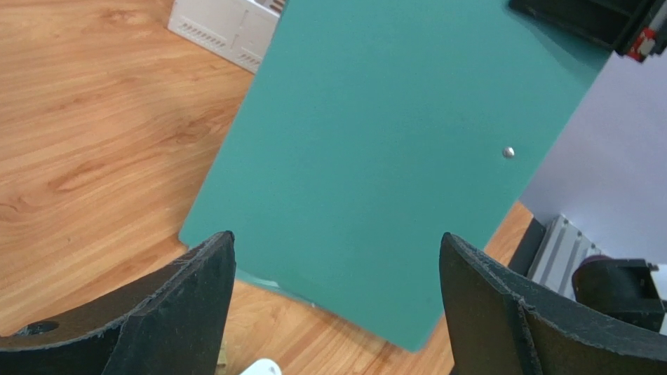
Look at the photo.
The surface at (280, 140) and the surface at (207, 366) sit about 265 mm from each other.
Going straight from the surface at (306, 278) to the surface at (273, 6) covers 501 mm.
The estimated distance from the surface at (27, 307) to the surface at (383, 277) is 268 mm.
